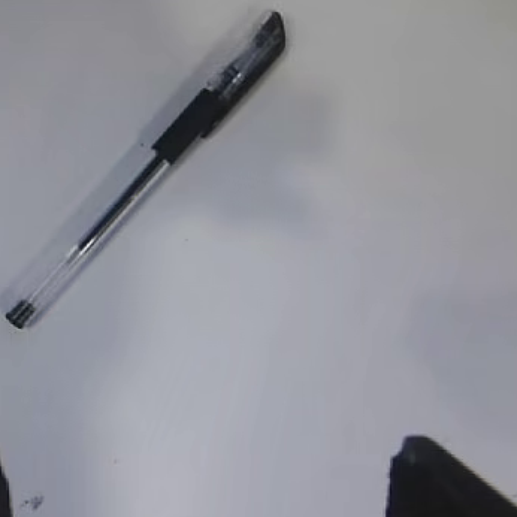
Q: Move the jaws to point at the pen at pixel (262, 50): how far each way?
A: Slide 2.8 centimetres right and 4.7 centimetres up.
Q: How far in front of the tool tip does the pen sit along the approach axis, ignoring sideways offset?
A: Approximately 18.6 centimetres.
